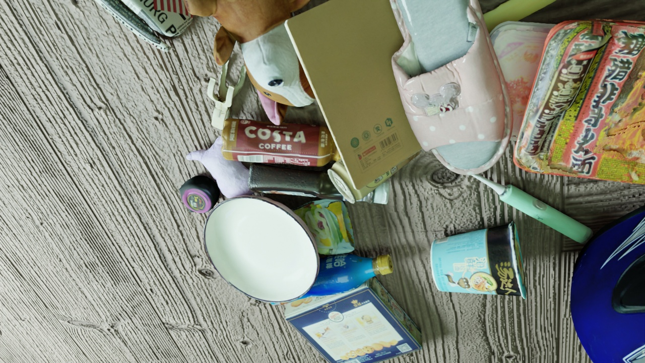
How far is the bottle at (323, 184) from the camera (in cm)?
65.7
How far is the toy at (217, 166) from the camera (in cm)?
69.1
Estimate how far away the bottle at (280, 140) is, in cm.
63.1
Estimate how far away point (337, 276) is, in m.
0.731
